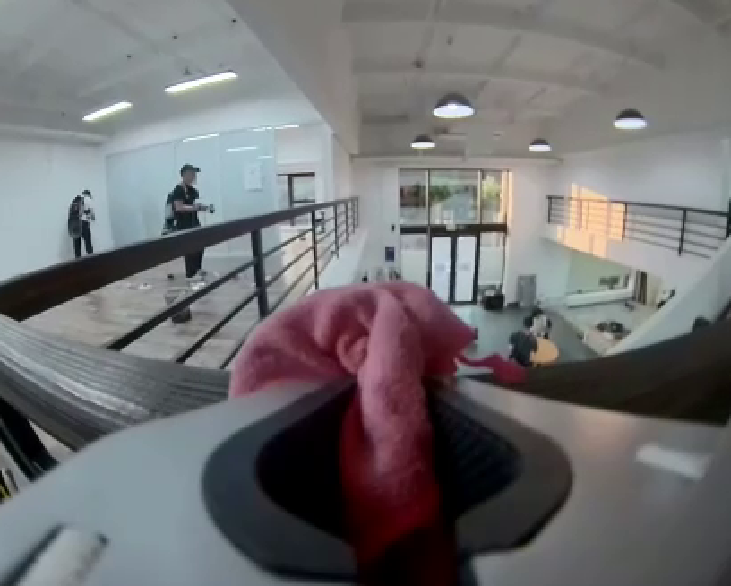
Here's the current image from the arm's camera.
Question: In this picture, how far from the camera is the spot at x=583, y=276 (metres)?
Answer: 7.74 metres

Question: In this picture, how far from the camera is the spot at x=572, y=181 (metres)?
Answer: 5.68 metres

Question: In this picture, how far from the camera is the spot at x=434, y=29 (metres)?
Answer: 2.66 metres

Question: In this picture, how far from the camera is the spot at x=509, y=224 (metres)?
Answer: 7.32 metres

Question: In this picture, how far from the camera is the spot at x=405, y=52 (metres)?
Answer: 3.32 metres

